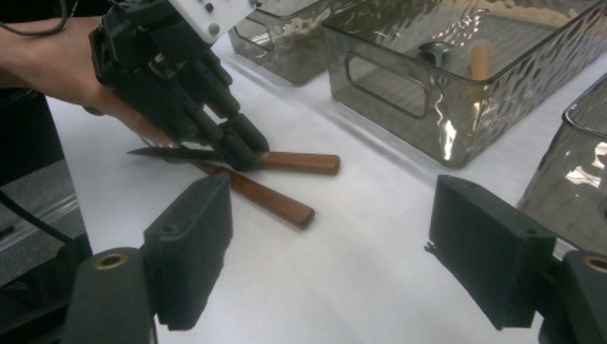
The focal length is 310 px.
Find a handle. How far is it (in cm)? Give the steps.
Pixel: (279, 161)
Edge pixels: (260, 159), (337, 165)
Span in pixels = sqrt((337 - 260)**2 + (165 - 159)**2) = 77 px
Real span ~ 6.5 cm
Distance from the camera = focal length * real span / span in pixels = 310 * 6.5 / 77 = 26.2 cm
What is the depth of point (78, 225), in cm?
111.5
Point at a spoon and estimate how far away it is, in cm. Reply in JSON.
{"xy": [437, 48], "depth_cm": 32.6}
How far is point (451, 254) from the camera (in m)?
0.09
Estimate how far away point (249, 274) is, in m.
0.20
